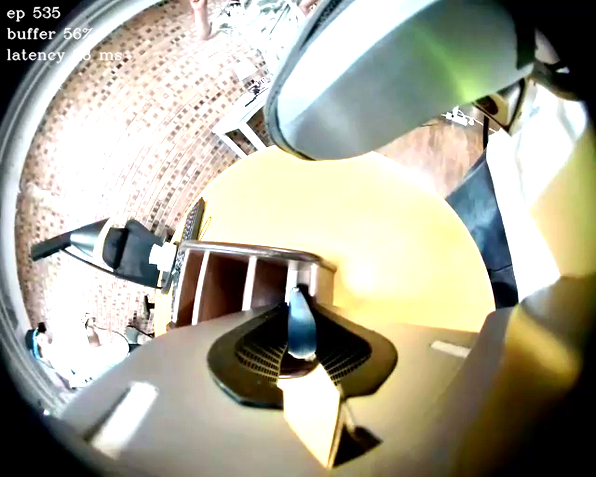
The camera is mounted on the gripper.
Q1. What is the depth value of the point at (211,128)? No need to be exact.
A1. 1.11 m

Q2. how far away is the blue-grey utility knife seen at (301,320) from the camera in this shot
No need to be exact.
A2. 0.08 m

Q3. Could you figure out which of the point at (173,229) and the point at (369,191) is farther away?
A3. the point at (173,229)

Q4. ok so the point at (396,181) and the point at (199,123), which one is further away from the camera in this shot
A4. the point at (199,123)

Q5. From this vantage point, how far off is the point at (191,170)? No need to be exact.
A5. 1.17 m

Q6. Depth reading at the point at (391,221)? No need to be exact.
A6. 0.16 m

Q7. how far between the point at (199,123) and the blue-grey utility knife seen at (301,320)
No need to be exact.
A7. 1.78 m

